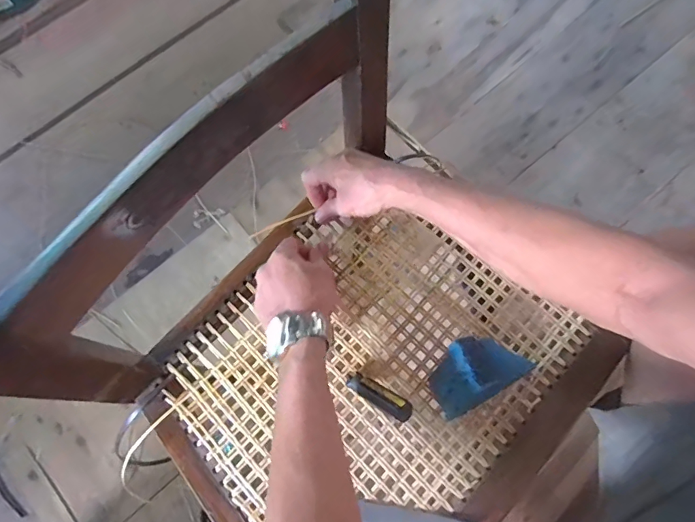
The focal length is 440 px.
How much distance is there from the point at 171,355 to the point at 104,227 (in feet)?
0.68

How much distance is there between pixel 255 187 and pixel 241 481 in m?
0.73

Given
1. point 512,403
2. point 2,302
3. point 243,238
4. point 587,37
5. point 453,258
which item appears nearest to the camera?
point 2,302

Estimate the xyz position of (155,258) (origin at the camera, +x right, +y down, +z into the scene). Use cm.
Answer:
(-45.0, -0.5, 102.3)

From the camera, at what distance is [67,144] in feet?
3.59

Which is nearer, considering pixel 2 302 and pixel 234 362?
pixel 2 302

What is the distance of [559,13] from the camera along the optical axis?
1207 millimetres

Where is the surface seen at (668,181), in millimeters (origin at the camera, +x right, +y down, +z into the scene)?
(737, -181, 1006)

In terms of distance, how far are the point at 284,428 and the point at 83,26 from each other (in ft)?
4.52

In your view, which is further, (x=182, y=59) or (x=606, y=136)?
(x=182, y=59)

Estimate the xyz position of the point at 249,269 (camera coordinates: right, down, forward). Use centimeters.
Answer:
(-12.0, 1.1, 53.2)

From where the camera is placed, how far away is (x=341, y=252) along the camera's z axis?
21.08 inches

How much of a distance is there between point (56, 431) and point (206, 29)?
1041 mm

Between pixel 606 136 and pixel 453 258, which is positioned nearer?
pixel 453 258

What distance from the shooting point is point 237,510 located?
0.44 metres

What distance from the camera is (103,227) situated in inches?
13.32

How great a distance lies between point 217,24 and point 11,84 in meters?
0.57

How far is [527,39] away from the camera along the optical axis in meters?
1.14

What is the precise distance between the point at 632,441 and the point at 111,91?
1.26 meters

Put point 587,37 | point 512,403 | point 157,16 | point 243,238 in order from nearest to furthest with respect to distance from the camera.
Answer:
point 512,403 < point 243,238 < point 587,37 < point 157,16

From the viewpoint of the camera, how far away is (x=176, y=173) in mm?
363

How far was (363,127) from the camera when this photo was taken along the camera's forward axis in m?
0.51

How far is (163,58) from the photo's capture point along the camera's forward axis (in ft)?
3.77
